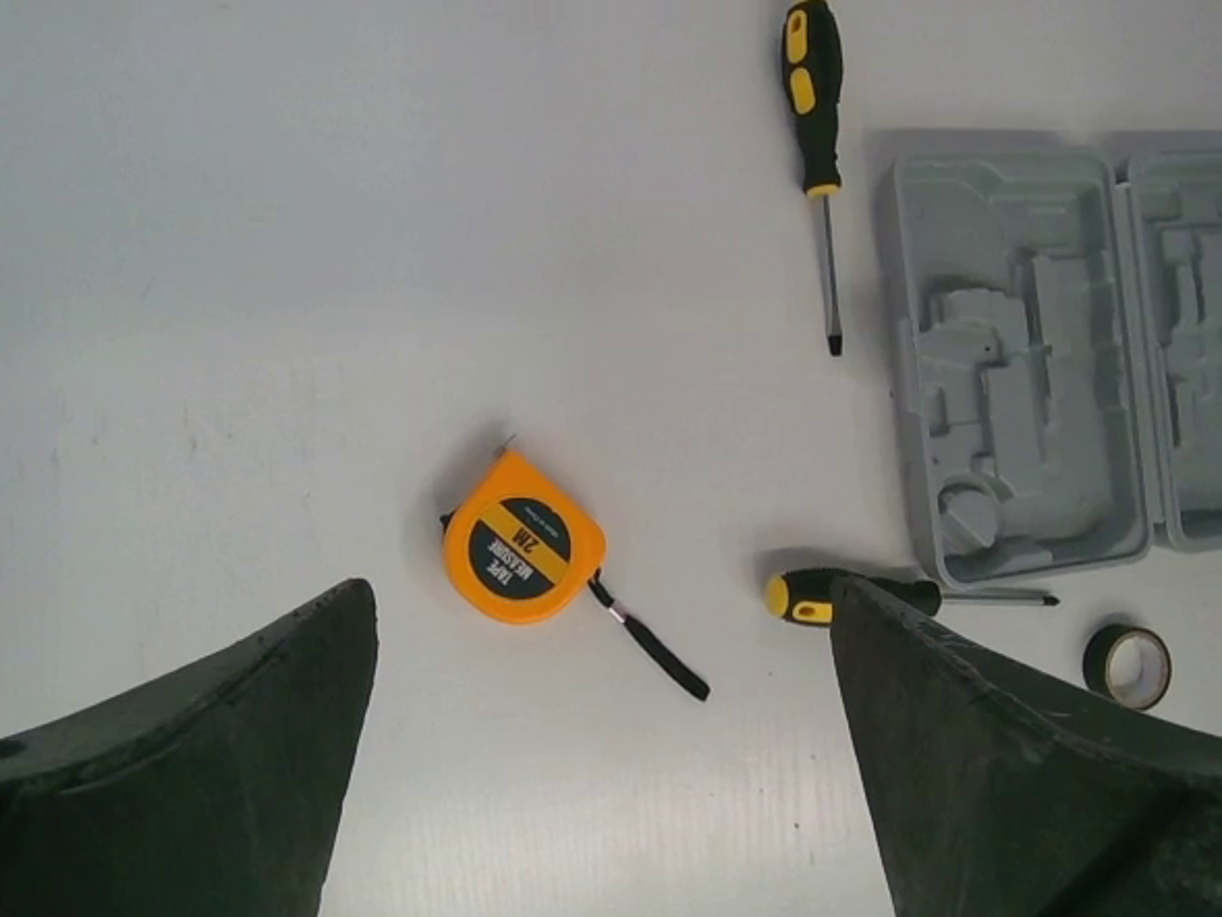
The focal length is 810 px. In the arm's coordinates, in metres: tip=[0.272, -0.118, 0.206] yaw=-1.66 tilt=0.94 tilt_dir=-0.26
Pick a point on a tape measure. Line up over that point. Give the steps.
Tape measure: at (521, 548)
Where the gripper would land: (510, 568)
Offset right in the picture ≈ 0.005 m
Offset up in the picture ≈ 0.008 m
Picture right, in the arm's axes = (cos(yaw), sin(yaw)) = (cos(-1.66), sin(-1.66)) = (-0.089, -0.996)
Picture up, in the arm's axes = (-sin(yaw), cos(yaw)) = (0.996, -0.089)
Move = offset right × picture right + offset up × picture up = 0.005 × (-0.089, -0.996) + 0.008 × (0.996, -0.089) = (0.008, -0.006) m
New position = tip + move = (0.272, -0.118) + (0.008, -0.006) = (0.280, -0.124) m
Length of the move = √(0.008² + (-0.006)²) = 0.010 m
Lined up to begin with (within 0.02 m)? 0.010 < 0.02, so yes
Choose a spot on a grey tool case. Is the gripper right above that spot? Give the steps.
Grey tool case: at (1086, 312)
Where the gripper would land: (510, 568)
Offset right in the picture ≈ 0.286 m
Offset up in the picture ≈ 0.120 m
Picture right, in the arm's axes = (cos(yaw), sin(yaw)) = (cos(-1.66), sin(-1.66)) = (-0.089, -0.996)
Picture up, in the arm's axes = (-sin(yaw), cos(yaw)) = (0.996, -0.089)
Move = offset right × picture right + offset up × picture up = 0.286 × (-0.089, -0.996) + 0.120 × (0.996, -0.089) = (0.094, -0.296) m
New position = tip + move = (0.272, -0.118) + (0.094, -0.296) = (0.366, -0.414) m
Length of the move = √(0.094² + (-0.296)²) = 0.311 m
Lined up (within 0.02 m)? 0.311 ≥ 0.02, so no
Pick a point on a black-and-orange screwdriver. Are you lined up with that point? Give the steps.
Black-and-orange screwdriver: at (812, 46)
Where the gripper would land: (510, 568)
Offset right in the picture ≈ 0.133 m
Offset up in the picture ≈ 0.227 m
Picture right, in the arm's axes = (cos(yaw), sin(yaw)) = (cos(-1.66), sin(-1.66)) = (-0.089, -0.996)
Picture up, in the arm's axes = (-sin(yaw), cos(yaw)) = (0.996, -0.089)
Move = offset right × picture right + offset up × picture up = 0.133 × (-0.089, -0.996) + 0.227 × (0.996, -0.089) = (0.214, -0.153) m
New position = tip + move = (0.272, -0.118) + (0.214, -0.153) = (0.486, -0.271) m
Length of the move = √(0.214² + (-0.153)²) = 0.263 m
Lined up (within 0.02 m)? 0.263 ≥ 0.02, so no
